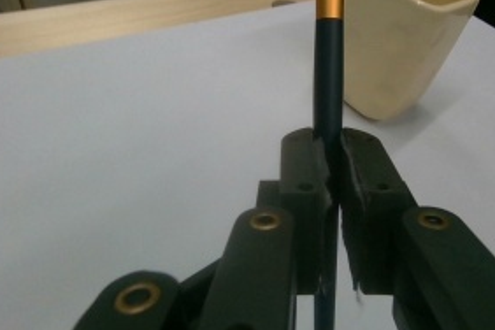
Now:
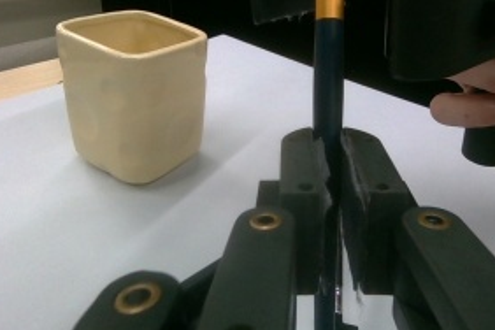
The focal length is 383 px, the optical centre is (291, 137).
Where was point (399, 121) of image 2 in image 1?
out of view
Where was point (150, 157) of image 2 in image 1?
[394, 98]
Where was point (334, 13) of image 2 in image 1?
moved
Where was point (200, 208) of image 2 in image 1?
[424, 154]
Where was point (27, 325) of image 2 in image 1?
hidden
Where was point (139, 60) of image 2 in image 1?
[436, 12]
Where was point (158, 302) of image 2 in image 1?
on the gripper
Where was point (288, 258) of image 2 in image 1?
on the gripper
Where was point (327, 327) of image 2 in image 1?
on the gripper
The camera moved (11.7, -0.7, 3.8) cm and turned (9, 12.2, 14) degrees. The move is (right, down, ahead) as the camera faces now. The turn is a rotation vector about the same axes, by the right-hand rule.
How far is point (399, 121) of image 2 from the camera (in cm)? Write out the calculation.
Same point in image 1: out of view, so can't triangulate
Estimated depth ≈ 47.5 cm
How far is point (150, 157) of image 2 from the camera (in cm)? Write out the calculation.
Same point in image 1: (394, 98)
Lens distortion: small
Without the rotation = (394, 98) rotated by (-9, -12.2, -14) degrees = (306, 145)
Parallax in x = 306 − 150 = 156 px
Pixels from centre = 306 − 291 = 15 px
Depth = (focal length × move right − pixels from centre × move ahead) / parallax = (383 × 11.7 − 15 × 3.8) / 156 = (4481.1 − 57) / 156 = 4424.1 / 156 = 28.4 cm
